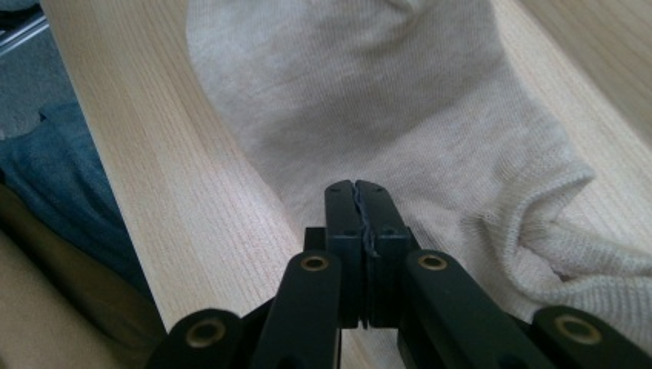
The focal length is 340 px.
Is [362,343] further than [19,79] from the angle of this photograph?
No

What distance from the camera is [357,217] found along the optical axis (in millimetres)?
69

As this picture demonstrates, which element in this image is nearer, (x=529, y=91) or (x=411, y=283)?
(x=411, y=283)

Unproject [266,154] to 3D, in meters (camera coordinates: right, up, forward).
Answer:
(-0.020, 0.010, 0.116)

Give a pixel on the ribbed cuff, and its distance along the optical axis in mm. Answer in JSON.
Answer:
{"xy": [568, 231], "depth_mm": 97}

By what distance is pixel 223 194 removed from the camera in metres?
0.12

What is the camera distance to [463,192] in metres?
0.10

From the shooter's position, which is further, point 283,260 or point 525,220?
point 283,260

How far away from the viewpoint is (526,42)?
4.58 inches

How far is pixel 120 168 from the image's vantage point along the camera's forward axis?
0.439 ft

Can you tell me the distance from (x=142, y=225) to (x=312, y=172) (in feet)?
0.23

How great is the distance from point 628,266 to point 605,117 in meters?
0.05

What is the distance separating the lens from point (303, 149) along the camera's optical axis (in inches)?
4.47

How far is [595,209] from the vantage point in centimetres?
10.2

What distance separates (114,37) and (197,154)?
72 millimetres

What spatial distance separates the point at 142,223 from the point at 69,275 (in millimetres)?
95

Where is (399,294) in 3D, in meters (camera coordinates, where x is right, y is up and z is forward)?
(0.014, -0.020, 0.062)

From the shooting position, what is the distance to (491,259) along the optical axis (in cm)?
8.9
